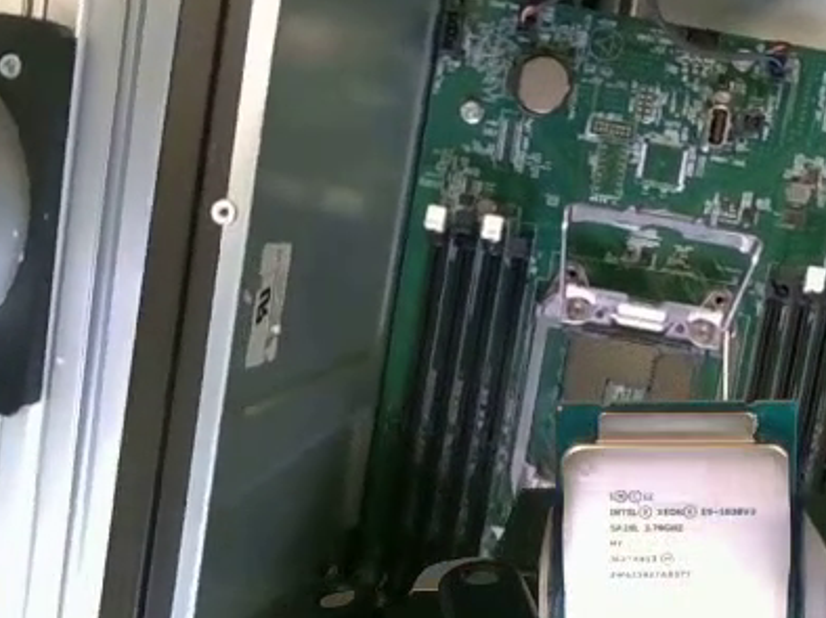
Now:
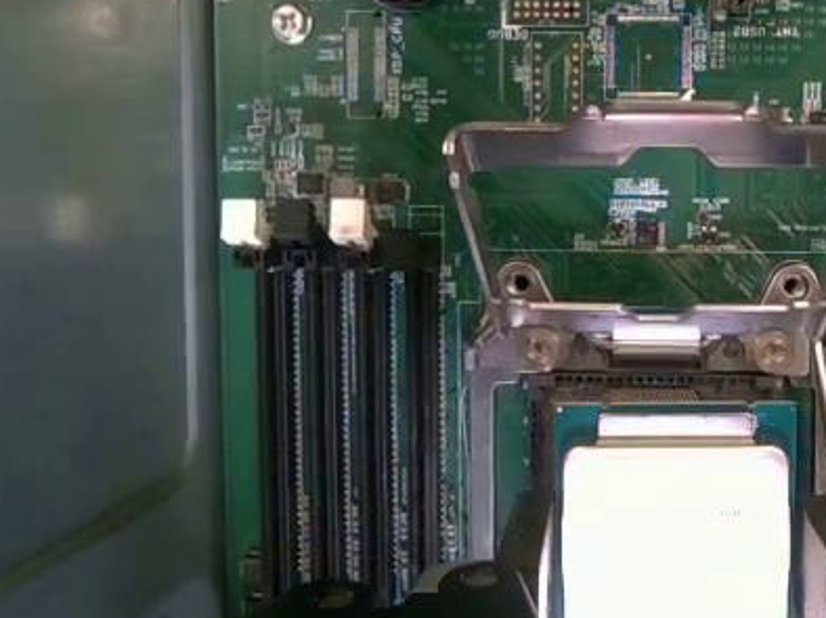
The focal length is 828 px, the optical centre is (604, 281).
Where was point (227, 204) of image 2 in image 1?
[431, 207]
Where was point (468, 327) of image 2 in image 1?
[539, 293]
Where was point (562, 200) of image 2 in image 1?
[604, 235]
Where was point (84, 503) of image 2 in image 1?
[347, 347]
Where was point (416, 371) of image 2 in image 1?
[507, 312]
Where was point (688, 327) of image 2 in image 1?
[659, 312]
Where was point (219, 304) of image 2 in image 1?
[405, 257]
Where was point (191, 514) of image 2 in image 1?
[373, 368]
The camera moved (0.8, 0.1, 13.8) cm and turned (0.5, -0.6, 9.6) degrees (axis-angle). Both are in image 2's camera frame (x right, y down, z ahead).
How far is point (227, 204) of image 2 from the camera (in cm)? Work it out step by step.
In image 1: (431, 207)
Lens distortion: small
Corrected for the turn = (431, 207) rotated by (-0.5, 0.6, -9.6) degrees = (431, 243)
Shift in x = 431 - 227 = 204 px
Pixels from centre = 431 - 604 = -173 px
Depth = (focal length * move right - pixels from centre * move ahead) / shift = (828 * 0.8 - (-173) * 13.8) / 204 = (662.4 - (-2387.4)) / 204 = 3049.8 / 204 = 15.0 cm
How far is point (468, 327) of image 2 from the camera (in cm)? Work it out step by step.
In image 1: (539, 293)
Lens distortion: small
Corrected for the turn = (539, 293) rotated by (-0.5, 0.6, -9.6) degrees = (551, 310)
Shift in x = 551 - 468 = 83 px
Pixels from centre = 551 - 604 = -53 px
Depth = (focal length * move right - pixels from centre * move ahead) / shift = (828 * 0.8 - (-53) * 13.8) / 83 = (662.4 - (-731.4)) / 83 = 1393.8 / 83 = 16.8 cm
